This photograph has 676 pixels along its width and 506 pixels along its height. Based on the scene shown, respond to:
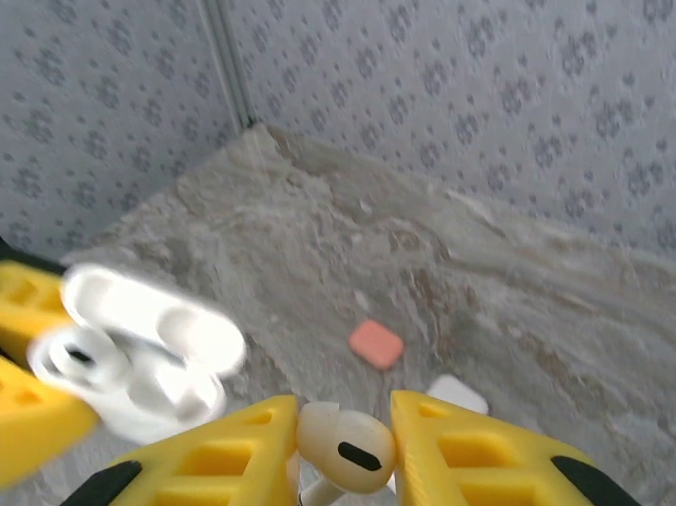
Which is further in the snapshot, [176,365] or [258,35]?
[258,35]

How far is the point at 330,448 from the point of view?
0.279 feet

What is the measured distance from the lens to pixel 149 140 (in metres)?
0.761

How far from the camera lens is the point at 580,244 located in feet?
1.886

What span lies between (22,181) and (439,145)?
62.6cm

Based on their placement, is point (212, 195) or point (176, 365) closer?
point (176, 365)

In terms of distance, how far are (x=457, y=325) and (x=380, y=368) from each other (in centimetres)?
10.9

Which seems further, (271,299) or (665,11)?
(271,299)

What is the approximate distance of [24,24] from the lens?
1.830 ft

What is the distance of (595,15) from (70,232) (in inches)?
31.13

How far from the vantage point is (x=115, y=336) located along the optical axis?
0.129m

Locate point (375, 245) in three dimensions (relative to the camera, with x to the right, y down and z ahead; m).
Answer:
(0.054, -0.011, 0.611)

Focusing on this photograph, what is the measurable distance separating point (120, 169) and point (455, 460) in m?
0.798

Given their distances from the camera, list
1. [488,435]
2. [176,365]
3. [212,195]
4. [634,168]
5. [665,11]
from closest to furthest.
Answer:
[488,435] < [176,365] < [665,11] < [634,168] < [212,195]

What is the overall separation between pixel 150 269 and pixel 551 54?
593 millimetres

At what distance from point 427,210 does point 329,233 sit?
15.2 centimetres

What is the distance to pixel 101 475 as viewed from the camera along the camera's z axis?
0.201ft

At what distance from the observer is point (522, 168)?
598 mm

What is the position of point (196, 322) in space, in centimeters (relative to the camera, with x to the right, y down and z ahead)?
(-4.3, 2.1, 13.1)

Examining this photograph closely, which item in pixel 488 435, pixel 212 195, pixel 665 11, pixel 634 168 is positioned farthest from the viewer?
pixel 212 195

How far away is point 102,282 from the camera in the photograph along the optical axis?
0.131m

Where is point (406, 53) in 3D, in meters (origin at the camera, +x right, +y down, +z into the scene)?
(0.096, -0.281, 0.595)

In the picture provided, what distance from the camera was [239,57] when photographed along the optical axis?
2.655ft
